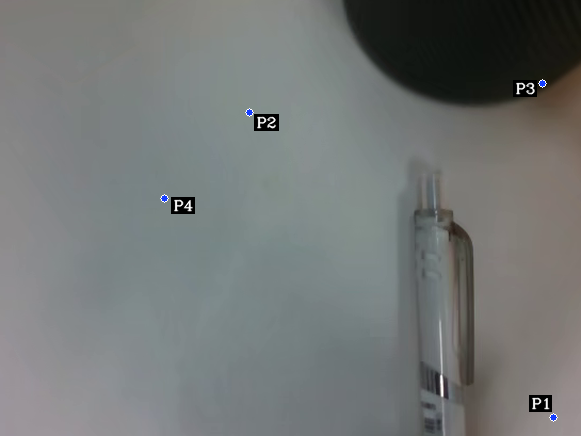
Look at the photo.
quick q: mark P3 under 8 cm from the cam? no
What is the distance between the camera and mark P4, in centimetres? 19.3 cm
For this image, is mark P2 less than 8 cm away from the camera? no
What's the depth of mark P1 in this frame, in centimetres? 18.6 cm
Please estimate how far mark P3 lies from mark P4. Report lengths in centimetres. 11.1 cm
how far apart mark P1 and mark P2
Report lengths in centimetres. 12.4 cm
